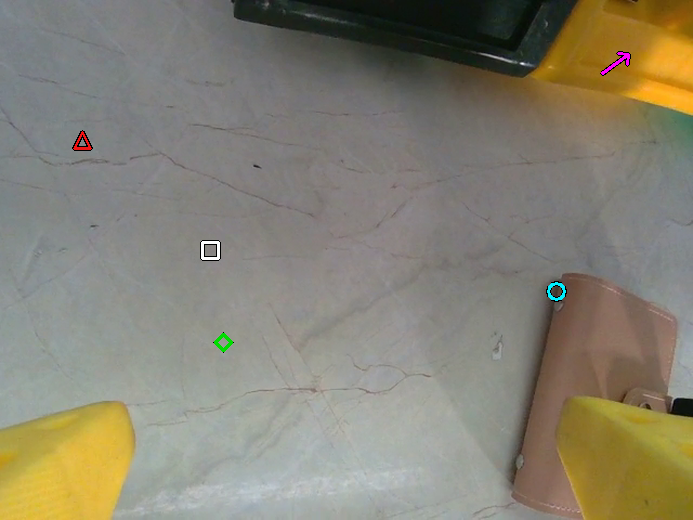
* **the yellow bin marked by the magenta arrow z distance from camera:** 0.18 m
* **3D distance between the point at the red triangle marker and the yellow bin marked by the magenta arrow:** 0.22 m
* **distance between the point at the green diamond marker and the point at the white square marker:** 0.03 m
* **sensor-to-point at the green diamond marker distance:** 0.15 m
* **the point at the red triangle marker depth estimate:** 0.14 m
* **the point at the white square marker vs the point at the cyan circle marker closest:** The point at the white square marker
